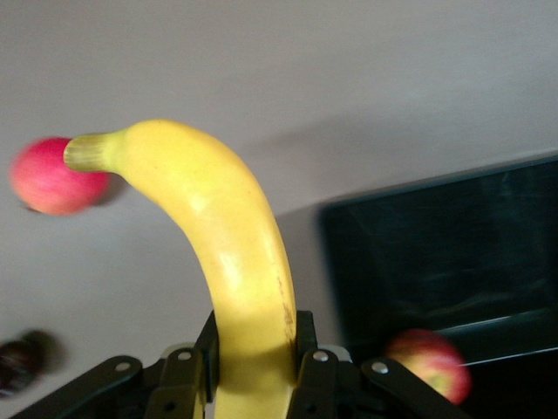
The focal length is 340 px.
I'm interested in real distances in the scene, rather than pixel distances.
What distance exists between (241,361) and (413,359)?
257mm

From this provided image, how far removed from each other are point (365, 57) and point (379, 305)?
26.6 cm

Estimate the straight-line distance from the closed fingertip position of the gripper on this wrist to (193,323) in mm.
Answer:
253

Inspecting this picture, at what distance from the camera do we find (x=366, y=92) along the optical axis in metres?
0.35

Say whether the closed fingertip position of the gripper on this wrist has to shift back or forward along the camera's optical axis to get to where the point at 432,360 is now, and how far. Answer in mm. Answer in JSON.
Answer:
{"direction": "forward", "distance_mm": 154}

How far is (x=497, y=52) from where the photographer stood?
13.42 inches

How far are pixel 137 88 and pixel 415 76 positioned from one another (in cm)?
29.2

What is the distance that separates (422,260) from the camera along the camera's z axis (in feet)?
1.21

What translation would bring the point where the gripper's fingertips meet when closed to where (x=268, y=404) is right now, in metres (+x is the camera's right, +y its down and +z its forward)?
(0.006, 0.009, -0.038)

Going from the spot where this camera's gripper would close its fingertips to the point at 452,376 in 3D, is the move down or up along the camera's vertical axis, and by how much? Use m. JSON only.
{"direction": "down", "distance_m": 0.091}

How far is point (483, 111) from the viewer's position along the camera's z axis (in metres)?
0.35

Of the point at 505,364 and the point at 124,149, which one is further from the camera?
the point at 505,364

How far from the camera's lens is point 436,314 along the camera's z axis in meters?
0.38

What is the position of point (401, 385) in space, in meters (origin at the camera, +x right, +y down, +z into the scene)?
(0.036, 0.052, 0.101)

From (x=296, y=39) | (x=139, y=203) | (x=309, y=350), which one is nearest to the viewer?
(x=309, y=350)

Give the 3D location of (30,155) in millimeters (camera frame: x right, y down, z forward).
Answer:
(-227, -52, 302)

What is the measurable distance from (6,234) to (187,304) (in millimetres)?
221

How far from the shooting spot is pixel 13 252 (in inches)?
15.20

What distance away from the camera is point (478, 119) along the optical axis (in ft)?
1.15

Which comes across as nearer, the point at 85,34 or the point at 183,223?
the point at 183,223

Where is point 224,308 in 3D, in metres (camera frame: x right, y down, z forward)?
(-0.022, 0.036, 0.128)

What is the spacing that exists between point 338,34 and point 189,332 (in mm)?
365

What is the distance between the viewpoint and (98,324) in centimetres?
39.5

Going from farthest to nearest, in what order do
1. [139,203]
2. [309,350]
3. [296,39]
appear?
[139,203] → [296,39] → [309,350]

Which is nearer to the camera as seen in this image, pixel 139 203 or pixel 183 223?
pixel 183 223

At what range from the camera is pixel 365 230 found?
1.203ft

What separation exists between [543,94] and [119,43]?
44.4 cm
